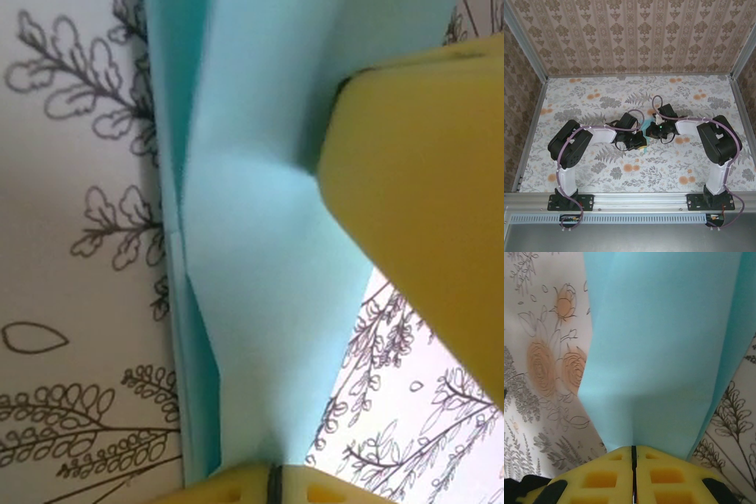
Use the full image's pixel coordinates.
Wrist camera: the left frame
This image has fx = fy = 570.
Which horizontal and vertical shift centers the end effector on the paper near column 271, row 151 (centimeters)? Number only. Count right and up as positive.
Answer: [-0.1, +5.7]
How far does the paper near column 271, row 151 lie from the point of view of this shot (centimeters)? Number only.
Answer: 6.5
